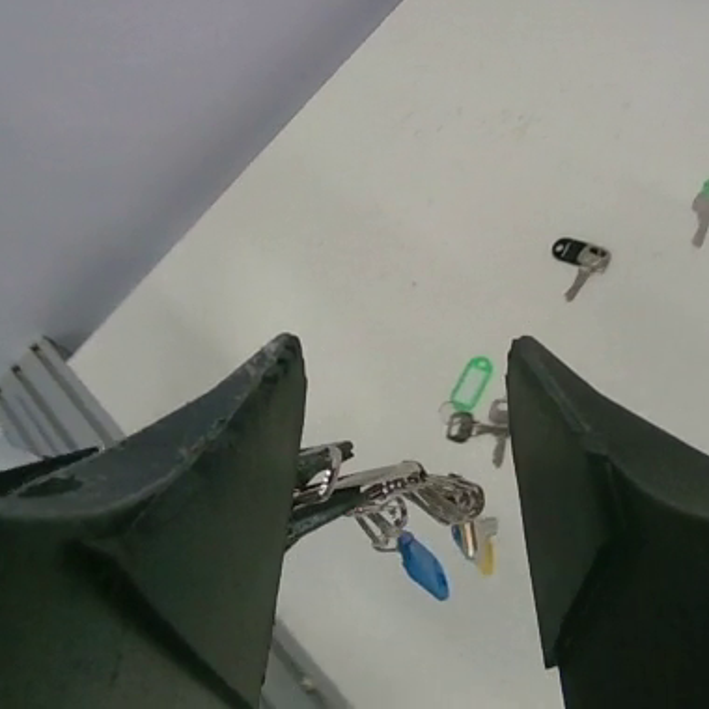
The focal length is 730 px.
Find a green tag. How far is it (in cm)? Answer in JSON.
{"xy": [478, 372], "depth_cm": 58.1}
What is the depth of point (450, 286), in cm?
63.7
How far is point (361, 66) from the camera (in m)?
0.85
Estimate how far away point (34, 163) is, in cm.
72.5
